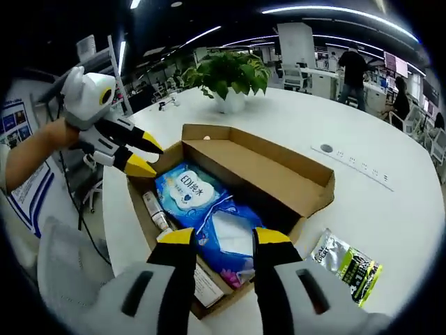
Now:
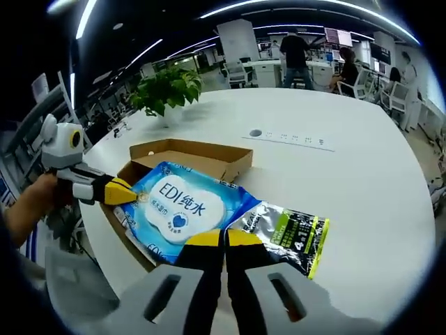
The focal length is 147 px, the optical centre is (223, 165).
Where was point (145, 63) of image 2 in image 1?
[199, 46]
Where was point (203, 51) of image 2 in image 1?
[260, 48]
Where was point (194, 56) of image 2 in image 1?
[249, 50]
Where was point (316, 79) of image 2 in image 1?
[368, 102]
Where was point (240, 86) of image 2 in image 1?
[294, 90]
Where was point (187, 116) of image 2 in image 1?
[247, 107]
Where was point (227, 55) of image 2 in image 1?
[284, 56]
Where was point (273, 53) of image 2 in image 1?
[330, 65]
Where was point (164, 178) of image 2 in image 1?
moved
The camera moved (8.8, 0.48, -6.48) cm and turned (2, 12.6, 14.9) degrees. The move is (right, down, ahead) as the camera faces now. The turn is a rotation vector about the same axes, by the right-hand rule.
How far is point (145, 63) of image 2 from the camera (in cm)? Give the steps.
Match in image 1: (199, 46)
Lens distortion: too large to triangulate
Estimated depth ≈ 460.2 cm
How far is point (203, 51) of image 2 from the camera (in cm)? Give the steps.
Match in image 1: (260, 48)
Lens distortion: too large to triangulate
Estimated depth ≈ 460.0 cm
